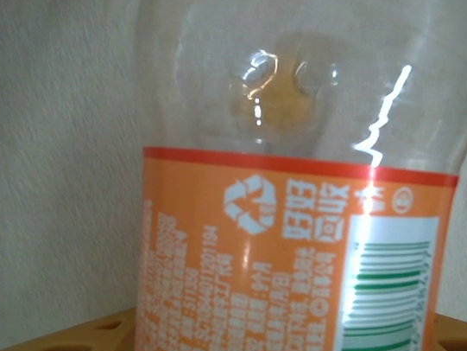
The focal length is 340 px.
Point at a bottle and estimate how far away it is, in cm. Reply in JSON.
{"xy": [312, 116], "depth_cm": 9.0}
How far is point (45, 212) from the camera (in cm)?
9.0
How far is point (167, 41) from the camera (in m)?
0.088
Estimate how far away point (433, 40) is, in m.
0.097
